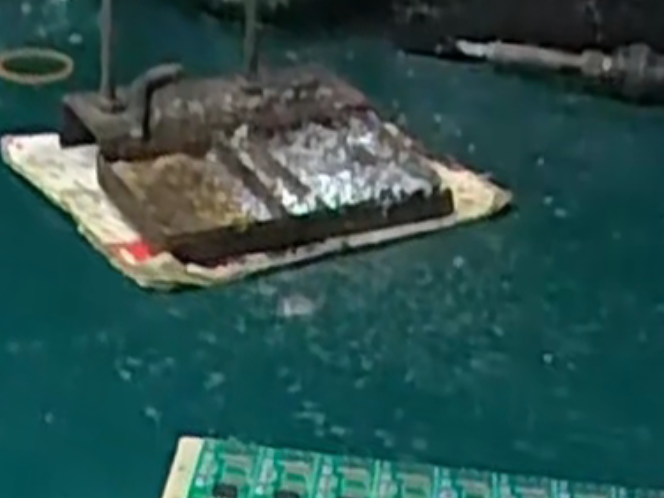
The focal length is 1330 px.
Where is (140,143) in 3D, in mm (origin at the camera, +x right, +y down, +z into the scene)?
(-67, -36, 468)

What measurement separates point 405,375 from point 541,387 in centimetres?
4.1

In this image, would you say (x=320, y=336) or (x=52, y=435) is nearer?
(x=52, y=435)

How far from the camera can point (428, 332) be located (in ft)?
1.360

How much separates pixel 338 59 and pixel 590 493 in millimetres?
387

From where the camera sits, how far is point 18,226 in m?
0.449

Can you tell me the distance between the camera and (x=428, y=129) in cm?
57.7

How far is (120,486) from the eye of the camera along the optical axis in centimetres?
33.1

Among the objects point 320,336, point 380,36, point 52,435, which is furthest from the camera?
point 380,36

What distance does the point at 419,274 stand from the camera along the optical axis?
0.443 meters

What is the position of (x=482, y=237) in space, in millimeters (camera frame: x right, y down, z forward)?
(53, -4, 472)

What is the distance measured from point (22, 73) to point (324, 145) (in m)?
0.149

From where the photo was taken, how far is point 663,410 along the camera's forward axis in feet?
1.258

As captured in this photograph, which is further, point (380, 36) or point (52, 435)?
point (380, 36)

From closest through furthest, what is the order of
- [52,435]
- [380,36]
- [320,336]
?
1. [52,435]
2. [320,336]
3. [380,36]

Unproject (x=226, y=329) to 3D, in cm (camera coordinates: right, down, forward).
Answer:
(-3.2, 2.4, 40.0)

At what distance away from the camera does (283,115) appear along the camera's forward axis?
509mm

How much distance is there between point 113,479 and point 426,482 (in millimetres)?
101

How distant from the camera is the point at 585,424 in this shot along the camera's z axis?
372 mm

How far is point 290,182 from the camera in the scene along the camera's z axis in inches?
18.60

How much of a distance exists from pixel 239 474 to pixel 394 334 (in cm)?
15.4

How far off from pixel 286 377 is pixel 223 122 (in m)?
0.141
